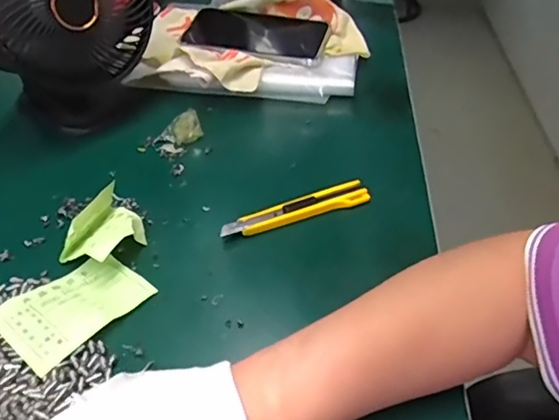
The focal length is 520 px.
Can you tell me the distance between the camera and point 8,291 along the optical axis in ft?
1.251

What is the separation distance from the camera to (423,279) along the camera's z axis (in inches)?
12.89

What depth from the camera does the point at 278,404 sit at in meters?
0.254

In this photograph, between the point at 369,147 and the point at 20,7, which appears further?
the point at 369,147

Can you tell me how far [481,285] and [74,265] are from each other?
0.961ft

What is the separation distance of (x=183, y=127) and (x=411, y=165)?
0.224 metres

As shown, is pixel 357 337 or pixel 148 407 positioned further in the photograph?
pixel 357 337

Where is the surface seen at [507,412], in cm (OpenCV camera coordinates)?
(21.0, 18.6, 47.3)

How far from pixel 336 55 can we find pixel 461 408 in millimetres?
413

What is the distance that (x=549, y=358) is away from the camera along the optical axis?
0.288 m

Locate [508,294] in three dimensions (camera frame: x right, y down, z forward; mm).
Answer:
(138, 51, 310)

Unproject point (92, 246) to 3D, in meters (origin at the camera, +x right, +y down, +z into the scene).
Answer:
(-0.137, 0.027, 0.386)

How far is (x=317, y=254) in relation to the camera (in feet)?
1.392

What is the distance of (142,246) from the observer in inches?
16.25

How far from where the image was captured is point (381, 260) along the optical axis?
16.83 inches

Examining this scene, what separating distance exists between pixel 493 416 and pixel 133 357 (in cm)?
33.8

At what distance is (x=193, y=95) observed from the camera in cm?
55.8

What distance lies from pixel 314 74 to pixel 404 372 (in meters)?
0.370

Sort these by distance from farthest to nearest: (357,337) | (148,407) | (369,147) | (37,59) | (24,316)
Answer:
1. (369,147)
2. (37,59)
3. (24,316)
4. (357,337)
5. (148,407)

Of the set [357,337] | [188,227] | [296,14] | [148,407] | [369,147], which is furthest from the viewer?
[296,14]

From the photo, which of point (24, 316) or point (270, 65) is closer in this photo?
point (24, 316)

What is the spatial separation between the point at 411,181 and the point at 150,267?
243mm

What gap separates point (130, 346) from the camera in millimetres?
347
